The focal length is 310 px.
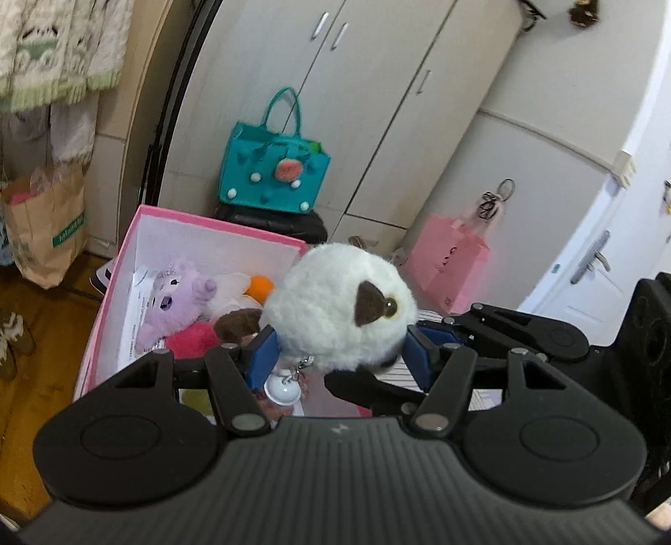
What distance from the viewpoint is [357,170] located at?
1.14 meters

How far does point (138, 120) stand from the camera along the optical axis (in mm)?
855

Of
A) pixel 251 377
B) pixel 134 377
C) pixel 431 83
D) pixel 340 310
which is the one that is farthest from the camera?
pixel 431 83

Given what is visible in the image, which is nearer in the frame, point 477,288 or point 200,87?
point 200,87

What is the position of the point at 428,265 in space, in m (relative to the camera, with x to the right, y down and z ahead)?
(0.341, 0.026, 1.148)

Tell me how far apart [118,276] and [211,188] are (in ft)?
2.73

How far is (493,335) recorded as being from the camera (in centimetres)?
16.4

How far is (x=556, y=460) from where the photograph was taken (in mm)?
39

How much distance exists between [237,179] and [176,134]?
0.910 feet

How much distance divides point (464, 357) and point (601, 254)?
1.07 meters

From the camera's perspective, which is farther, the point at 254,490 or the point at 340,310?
the point at 340,310

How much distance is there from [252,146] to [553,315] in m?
1.14

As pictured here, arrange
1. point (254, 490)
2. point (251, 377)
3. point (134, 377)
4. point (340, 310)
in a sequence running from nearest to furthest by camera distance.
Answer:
point (254, 490) → point (134, 377) → point (251, 377) → point (340, 310)

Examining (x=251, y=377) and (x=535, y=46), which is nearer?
(x=251, y=377)

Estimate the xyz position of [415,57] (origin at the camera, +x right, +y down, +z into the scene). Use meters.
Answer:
(0.271, -0.703, 0.905)

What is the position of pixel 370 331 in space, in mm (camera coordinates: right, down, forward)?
(14, 32, 135)

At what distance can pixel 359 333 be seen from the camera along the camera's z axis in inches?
5.32

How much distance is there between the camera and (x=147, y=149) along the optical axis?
102.5cm

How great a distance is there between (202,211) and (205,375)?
1049 mm

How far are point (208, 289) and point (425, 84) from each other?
1.07 metres

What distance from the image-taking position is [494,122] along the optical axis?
1.07m

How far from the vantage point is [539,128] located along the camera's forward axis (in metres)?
0.86

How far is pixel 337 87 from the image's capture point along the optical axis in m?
0.91
